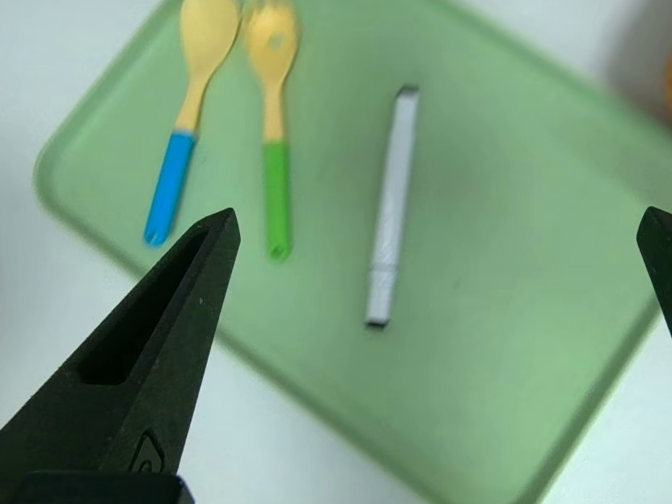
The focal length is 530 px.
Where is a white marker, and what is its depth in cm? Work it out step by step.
Position in the image: (403, 128)
Edges: (375, 326), (409, 85)
Apparent size = √((409 − 375)² + (326 − 85)²) = 243 px
True size ≈ 15.4 cm
Distance = focal length × true size ÷ apparent size = 530 × 15.4 ÷ 243 = 33.6 cm
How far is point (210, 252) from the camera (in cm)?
9.9
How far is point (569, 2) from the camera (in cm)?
35.8
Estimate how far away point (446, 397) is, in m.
0.317
